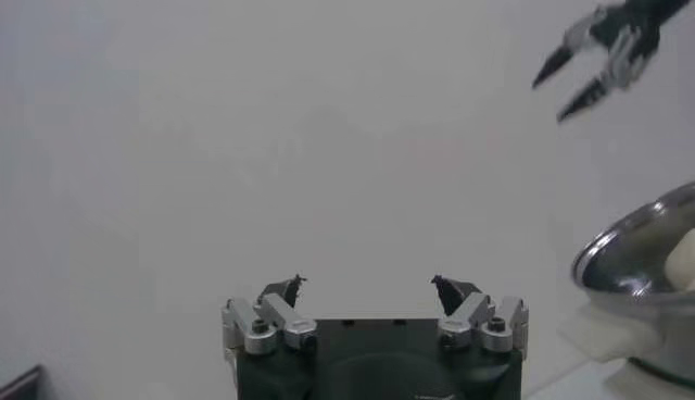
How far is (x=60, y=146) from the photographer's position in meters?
0.72

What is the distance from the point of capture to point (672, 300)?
22.8cm

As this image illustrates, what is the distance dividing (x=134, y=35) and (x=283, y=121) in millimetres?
348

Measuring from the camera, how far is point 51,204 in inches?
28.39

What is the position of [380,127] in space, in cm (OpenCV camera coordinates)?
(5.7, -13.4, 65.1)

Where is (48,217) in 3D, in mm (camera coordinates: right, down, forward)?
(-615, 34, 723)

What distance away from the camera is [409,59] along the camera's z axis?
646 millimetres

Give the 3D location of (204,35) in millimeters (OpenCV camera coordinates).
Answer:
(-277, -318, 681)

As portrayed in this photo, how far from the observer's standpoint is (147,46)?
0.69m

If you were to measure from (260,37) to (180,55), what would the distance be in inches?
6.35

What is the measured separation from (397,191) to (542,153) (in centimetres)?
26.0

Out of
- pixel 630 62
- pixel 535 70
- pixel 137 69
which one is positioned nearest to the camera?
pixel 630 62

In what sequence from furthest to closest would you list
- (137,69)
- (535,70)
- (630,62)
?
(137,69), (535,70), (630,62)

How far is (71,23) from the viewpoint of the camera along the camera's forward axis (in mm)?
709

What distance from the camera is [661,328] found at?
24.7 cm

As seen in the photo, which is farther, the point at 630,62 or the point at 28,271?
the point at 28,271

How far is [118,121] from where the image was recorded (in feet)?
2.32

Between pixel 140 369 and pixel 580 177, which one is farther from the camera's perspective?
pixel 140 369

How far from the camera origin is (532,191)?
620 millimetres

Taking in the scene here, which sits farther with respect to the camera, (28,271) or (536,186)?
(28,271)

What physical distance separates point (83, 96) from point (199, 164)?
0.28m

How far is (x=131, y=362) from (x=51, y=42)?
2.169 feet

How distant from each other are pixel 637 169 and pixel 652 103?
0.388 feet
